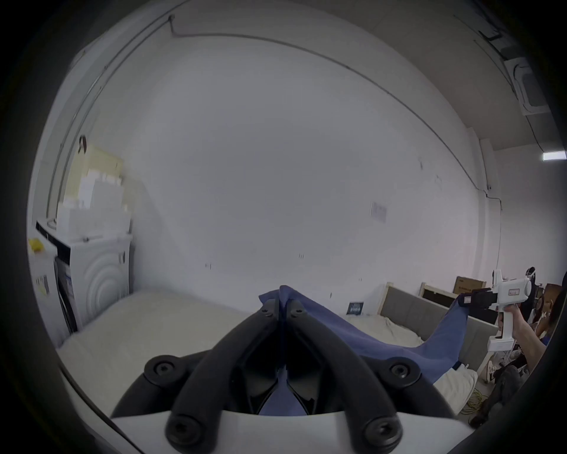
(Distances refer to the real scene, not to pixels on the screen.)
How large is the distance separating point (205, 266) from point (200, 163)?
0.726 meters

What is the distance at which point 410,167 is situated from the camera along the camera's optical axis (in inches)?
60.26

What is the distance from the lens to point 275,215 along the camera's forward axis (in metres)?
1.179

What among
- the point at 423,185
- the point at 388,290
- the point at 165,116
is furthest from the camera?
the point at 423,185

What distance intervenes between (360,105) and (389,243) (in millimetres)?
1482

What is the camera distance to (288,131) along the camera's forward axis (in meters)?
1.183

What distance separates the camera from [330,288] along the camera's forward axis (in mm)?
1291

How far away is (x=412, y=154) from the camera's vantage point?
1.555m

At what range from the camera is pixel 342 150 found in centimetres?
130.0

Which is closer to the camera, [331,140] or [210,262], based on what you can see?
[210,262]

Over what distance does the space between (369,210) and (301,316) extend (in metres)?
1.504

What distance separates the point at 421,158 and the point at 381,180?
1.024 m

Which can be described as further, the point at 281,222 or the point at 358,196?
the point at 358,196

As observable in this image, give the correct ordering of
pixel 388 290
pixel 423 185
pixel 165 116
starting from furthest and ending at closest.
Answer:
pixel 423 185
pixel 388 290
pixel 165 116

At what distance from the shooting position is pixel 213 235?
1088mm

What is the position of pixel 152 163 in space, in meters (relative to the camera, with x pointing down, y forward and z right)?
(-0.487, 0.961, -0.998)

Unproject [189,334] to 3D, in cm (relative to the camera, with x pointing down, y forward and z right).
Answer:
(52.7, 63.5, -46.7)

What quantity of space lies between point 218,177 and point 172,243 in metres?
0.573

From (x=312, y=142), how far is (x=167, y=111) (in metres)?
1.267

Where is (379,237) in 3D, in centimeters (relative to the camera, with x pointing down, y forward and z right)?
(9.3, 140.3, 88.8)

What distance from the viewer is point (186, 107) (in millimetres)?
984

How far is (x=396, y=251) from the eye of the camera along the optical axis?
1.462m
